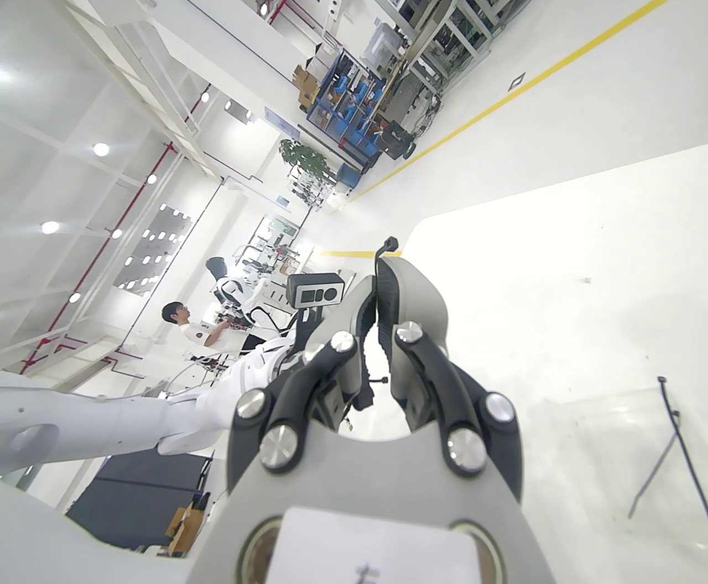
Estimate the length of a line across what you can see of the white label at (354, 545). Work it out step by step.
Physical size ≈ 3.6 cm
Endpoints: (276, 545), (475, 545)
Apparent size = 475 − 276 = 199 px
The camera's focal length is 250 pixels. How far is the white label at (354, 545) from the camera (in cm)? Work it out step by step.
Depth = focal length × physical size / apparent size = 250 × 3.6 / 199 = 4.5 cm
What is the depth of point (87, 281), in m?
5.560
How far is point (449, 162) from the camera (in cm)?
231.9
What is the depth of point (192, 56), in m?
3.707
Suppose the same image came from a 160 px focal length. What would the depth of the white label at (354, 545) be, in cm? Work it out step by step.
Depth = focal length × physical size / apparent size = 160 × 3.6 / 199 = 2.9 cm
